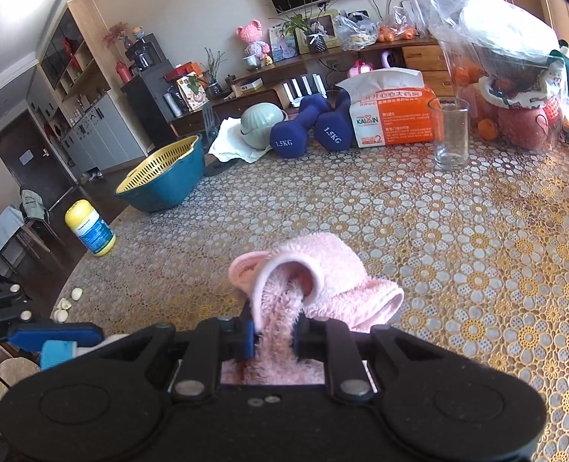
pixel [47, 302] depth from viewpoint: 1.56 m
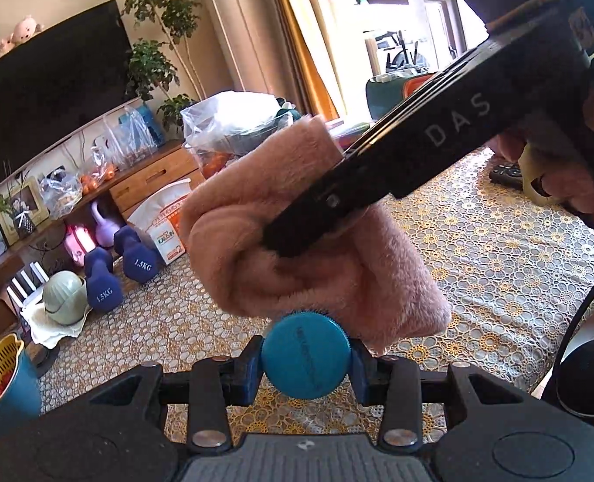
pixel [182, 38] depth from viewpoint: 1.53 m
